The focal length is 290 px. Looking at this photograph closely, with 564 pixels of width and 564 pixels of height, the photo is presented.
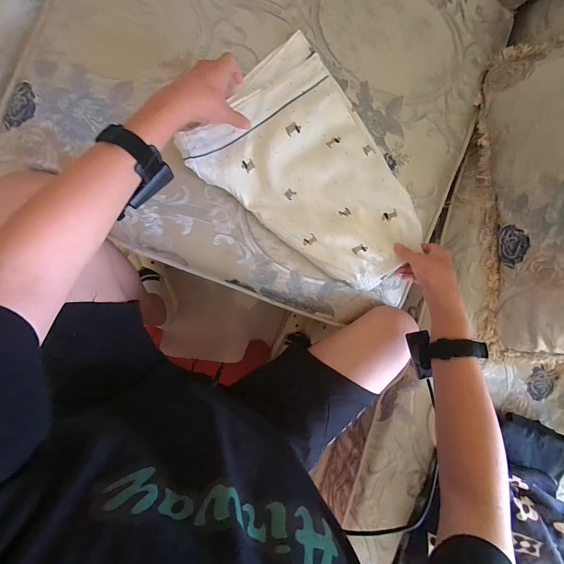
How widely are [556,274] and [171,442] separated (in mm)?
589

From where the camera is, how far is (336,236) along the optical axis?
0.469 meters

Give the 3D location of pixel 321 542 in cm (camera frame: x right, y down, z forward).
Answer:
(3.1, 21.0, 23.4)

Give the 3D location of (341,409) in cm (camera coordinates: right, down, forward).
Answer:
(9.9, 21.0, 48.0)

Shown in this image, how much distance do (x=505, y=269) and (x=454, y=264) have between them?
0.269ft

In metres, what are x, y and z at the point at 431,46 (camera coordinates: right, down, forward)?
(0.266, -0.418, 0.517)

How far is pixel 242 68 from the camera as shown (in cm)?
46.8

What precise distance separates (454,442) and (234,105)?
0.552 metres

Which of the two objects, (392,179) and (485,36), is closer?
(392,179)

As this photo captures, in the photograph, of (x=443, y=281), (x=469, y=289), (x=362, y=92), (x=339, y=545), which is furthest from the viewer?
(x=469, y=289)

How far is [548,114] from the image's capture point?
44.6cm

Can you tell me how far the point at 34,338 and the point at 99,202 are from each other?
0.435ft

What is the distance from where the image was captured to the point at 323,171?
1.591 feet

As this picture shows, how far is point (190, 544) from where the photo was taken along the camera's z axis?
17.6 cm

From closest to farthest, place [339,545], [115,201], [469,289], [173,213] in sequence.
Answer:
[339,545]
[115,201]
[173,213]
[469,289]

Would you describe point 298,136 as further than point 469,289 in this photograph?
No

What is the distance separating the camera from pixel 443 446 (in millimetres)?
363

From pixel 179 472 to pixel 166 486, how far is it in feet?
0.066

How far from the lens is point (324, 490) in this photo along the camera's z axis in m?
0.692

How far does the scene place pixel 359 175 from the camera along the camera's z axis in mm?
488

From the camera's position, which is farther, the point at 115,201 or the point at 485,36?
the point at 485,36

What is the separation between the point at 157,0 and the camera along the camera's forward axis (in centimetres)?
44.0

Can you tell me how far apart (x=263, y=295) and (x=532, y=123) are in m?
0.517
